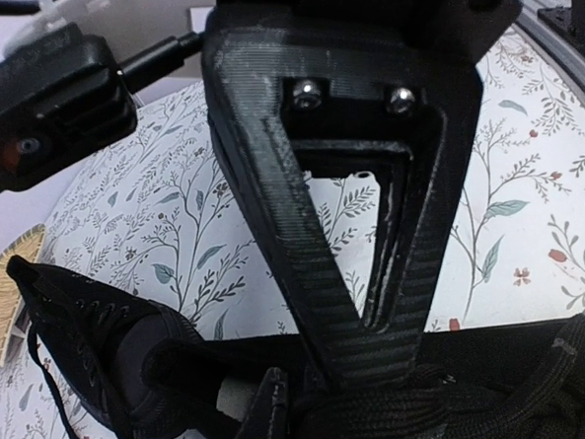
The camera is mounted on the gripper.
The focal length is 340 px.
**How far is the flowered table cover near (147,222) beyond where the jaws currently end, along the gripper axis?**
21.2 centimetres.

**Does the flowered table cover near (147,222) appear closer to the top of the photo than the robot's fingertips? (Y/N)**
Y.

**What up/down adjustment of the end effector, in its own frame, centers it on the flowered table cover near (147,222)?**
Down: 5.7 centimetres.

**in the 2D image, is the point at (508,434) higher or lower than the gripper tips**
Lower.

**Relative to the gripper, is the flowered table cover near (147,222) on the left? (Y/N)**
Y

